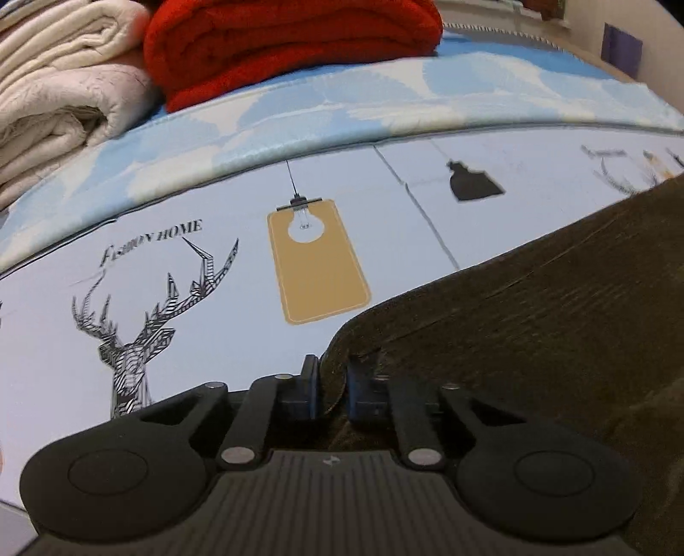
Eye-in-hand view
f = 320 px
Report the depth difference of the point at (257, 326) with respect to the point at (461, 309). (Unit: meters) Tell me briefly. Around 0.035 metres deeper.
Report the depth difference of the point at (515, 93) with respect to the point at (124, 187). (Unit: meters) Tell me briefly. Around 0.075 metres deeper.
Report the depth difference of the point at (539, 137) with respect to the point at (598, 263). (Unit: meters) Tell me briefly. Around 0.141 metres deeper.
what is distance of the point at (319, 165) to the camera
(Unit: meters) Tell me briefly. About 0.305 metres from the camera.
If you stretched a string from the point at (539, 137) straight to the point at (515, 93), how long would it be? (Unit: meters) Tell me briefly. About 0.155 metres apart.
